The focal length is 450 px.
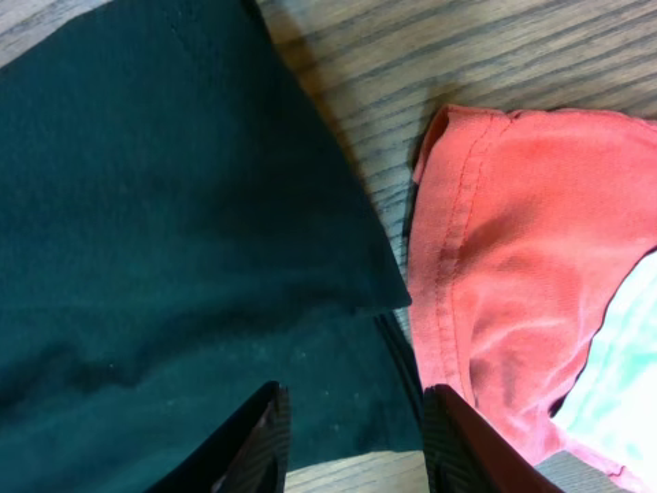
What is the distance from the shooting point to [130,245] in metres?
0.159

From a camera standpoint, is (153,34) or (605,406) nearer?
(153,34)

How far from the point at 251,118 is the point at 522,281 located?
109mm

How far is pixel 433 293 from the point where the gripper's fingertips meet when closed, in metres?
0.079

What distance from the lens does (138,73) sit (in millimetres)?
132

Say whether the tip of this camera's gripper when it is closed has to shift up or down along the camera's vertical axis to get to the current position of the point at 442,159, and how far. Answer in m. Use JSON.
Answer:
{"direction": "up", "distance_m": 0.062}

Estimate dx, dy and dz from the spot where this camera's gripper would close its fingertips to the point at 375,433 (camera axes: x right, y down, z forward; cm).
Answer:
(1.7, 5.5, 11.7)

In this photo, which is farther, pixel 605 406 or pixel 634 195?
pixel 605 406

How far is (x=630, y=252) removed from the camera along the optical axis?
0.524 ft

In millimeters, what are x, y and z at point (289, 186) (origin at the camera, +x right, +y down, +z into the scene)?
(-13, -20, 151)

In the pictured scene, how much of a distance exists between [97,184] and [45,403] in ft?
0.349

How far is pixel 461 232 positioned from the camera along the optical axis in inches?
5.95

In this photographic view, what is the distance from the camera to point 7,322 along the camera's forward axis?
0.176 m

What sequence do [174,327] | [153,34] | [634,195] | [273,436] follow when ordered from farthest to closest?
[174,327] → [634,195] → [153,34] → [273,436]

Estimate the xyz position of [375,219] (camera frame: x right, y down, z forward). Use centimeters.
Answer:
(1.7, -0.9, 15.7)

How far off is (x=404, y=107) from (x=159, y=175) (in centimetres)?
8.2

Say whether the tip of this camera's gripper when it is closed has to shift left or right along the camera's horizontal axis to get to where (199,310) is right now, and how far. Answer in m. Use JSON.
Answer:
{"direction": "left", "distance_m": 0.055}

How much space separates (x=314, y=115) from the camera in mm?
138

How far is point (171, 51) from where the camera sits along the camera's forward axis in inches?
5.09

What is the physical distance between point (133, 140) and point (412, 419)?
16.4 centimetres

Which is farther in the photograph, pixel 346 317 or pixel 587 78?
pixel 346 317

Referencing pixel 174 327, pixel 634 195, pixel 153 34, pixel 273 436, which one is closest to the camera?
pixel 273 436

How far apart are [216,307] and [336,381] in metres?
0.063

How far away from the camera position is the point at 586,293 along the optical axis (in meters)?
0.168

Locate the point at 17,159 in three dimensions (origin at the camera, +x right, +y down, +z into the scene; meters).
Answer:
(-0.098, -0.028, 0.145)

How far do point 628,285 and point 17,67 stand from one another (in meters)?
0.223

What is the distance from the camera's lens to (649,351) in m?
0.179
